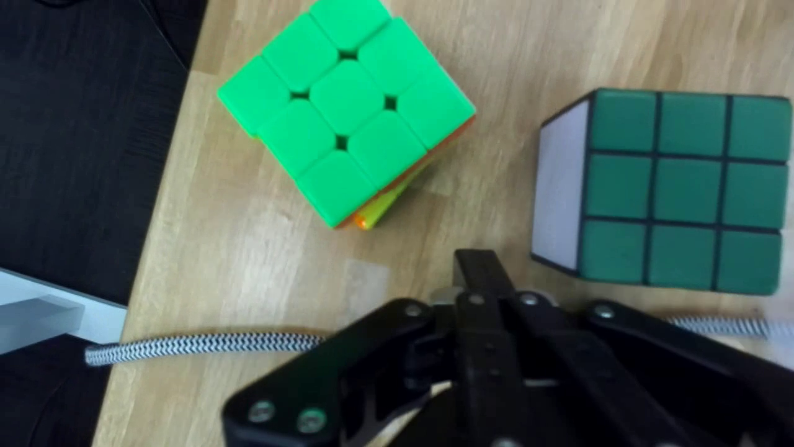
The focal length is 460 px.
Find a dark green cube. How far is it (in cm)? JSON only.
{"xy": [685, 189], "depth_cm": 12.6}
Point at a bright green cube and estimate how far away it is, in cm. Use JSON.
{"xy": [347, 112], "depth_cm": 12.9}
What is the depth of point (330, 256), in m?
0.187
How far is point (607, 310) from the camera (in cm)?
12.1
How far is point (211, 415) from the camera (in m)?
0.191
